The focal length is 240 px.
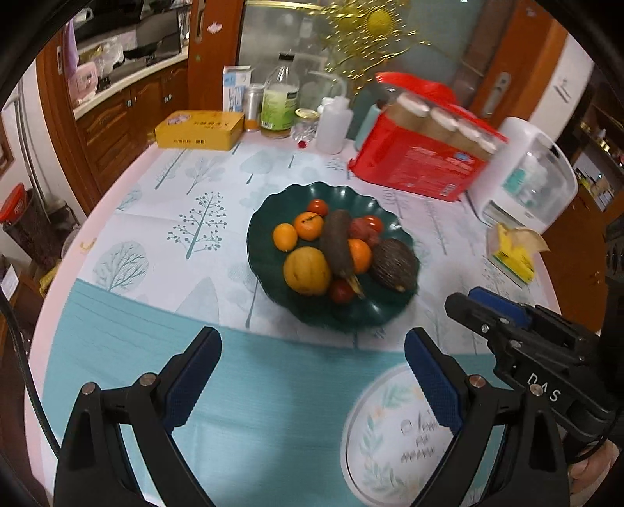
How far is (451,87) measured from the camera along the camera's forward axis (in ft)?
1.340

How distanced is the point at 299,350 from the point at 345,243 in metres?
0.127

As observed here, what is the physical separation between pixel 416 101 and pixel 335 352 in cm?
38.7

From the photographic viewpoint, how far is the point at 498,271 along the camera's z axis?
39.9 cm

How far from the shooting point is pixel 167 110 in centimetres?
121.1

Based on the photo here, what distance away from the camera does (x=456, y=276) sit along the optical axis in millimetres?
360

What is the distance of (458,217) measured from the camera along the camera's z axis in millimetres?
462

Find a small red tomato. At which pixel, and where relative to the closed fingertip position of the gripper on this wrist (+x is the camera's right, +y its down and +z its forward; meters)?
[318,206], offset (0.011, -0.118, 0.207)

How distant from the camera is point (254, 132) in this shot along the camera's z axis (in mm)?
477

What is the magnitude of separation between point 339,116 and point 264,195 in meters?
0.226

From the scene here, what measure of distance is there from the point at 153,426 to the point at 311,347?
0.218 meters

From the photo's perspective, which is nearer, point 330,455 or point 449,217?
point 330,455

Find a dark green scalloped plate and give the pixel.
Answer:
[269, 281]

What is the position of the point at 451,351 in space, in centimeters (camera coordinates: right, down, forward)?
(20.0, 12.4, 28.1)

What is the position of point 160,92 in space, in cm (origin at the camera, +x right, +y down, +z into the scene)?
(-99.1, -114.1, 104.4)

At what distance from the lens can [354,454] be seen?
19.4 centimetres

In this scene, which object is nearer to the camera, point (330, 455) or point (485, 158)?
point (330, 455)

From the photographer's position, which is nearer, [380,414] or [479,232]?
[380,414]

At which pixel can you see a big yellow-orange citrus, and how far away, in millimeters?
(306,270), 251 millimeters

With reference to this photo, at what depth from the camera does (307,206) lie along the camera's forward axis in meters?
0.355
